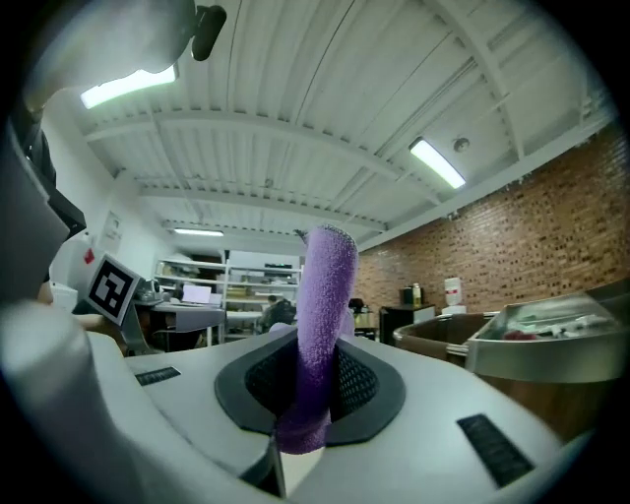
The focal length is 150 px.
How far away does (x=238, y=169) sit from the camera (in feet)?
7.844

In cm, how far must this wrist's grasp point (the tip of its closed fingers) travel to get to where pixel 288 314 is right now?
353.0

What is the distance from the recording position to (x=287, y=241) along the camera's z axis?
5.465 meters

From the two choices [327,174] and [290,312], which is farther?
[290,312]

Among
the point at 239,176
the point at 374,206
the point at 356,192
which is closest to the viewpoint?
the point at 239,176

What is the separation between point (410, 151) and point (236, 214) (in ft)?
13.780

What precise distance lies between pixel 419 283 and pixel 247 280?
5.048m

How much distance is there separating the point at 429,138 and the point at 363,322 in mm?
3337

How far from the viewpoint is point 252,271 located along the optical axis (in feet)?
15.848

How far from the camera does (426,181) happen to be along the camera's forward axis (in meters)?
2.466

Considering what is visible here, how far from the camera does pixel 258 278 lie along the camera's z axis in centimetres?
482.5

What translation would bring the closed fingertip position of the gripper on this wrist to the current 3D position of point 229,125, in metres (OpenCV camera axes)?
(-0.988, -1.642, 1.252)

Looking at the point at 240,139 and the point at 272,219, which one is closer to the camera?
the point at 240,139

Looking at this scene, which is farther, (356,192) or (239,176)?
(356,192)

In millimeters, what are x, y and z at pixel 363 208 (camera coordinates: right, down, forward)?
(1393, -1188, 3647)

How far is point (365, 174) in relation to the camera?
8.178 ft

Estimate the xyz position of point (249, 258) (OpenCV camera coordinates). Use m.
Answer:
(-2.505, 0.195, 5.851)

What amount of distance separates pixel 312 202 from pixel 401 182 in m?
1.985

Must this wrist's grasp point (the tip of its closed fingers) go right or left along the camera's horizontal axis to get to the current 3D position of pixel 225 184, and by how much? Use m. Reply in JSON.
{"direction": "left", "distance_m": 1.782}

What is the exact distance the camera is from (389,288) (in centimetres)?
408.2

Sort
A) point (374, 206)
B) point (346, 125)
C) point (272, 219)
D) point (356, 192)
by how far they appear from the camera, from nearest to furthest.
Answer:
1. point (346, 125)
2. point (356, 192)
3. point (374, 206)
4. point (272, 219)

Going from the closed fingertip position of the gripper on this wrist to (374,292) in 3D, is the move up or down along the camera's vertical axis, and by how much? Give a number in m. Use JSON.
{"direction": "down", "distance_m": 1.264}

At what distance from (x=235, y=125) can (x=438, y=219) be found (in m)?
4.228

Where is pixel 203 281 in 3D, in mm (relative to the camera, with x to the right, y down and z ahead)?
(-3261, 834, 3914)

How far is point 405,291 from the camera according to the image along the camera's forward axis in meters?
2.946

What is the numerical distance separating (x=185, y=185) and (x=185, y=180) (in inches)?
7.05

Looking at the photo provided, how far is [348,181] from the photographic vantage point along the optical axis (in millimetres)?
2749
